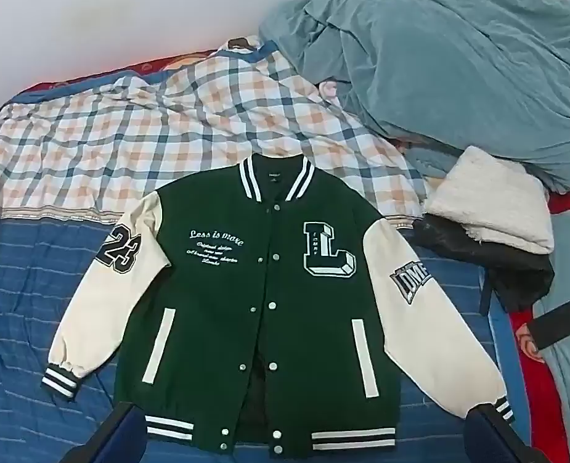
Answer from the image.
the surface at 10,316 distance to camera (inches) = 28
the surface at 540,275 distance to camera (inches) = 28
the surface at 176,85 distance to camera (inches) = 45
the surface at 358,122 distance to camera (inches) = 38
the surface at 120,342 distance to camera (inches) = 27
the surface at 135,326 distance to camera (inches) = 28
